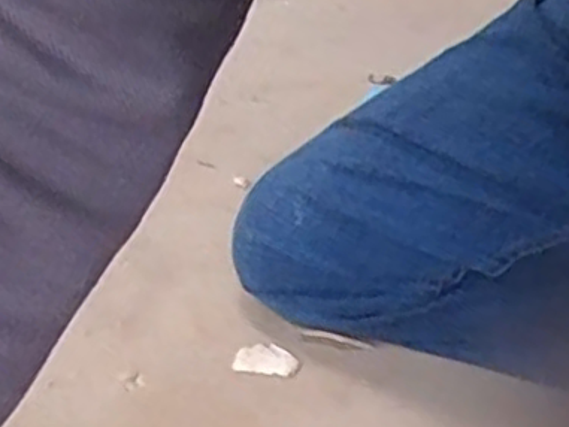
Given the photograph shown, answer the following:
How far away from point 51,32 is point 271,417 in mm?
410

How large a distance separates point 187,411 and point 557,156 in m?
0.291

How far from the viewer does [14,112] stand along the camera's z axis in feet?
0.815

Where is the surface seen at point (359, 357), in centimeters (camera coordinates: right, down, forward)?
(5.5, 10.6, 64.7)

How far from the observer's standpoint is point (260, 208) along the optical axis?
636 millimetres

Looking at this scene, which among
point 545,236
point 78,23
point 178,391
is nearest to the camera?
point 78,23

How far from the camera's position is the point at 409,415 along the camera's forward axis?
60.1cm

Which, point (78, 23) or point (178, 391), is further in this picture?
point (178, 391)

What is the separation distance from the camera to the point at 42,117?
250 millimetres

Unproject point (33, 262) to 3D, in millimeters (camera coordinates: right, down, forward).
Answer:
(-75, 15, 262)

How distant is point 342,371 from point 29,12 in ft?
1.466

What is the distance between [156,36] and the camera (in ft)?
0.816

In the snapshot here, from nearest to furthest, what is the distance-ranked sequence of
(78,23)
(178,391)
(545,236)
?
(78,23), (545,236), (178,391)

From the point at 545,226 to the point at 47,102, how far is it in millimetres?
381

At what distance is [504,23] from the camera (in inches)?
23.80

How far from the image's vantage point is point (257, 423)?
59.6 cm

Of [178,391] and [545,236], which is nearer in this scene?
[545,236]

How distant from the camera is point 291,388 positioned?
0.626 m

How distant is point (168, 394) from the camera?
0.603 metres

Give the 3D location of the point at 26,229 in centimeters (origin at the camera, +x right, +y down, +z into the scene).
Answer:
(-7.6, 0.5, 25.7)

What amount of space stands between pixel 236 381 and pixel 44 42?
417 mm
